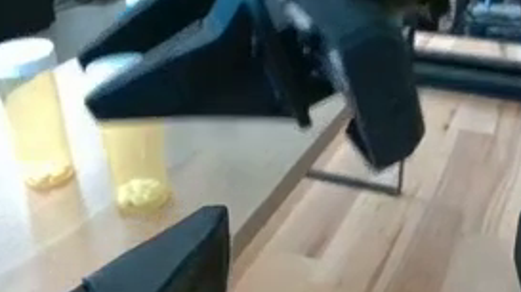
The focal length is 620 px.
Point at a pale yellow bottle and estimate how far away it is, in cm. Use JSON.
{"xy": [21, 60], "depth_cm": 25.7}
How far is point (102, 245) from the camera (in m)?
0.240
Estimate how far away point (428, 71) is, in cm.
73.1
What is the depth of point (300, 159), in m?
0.300
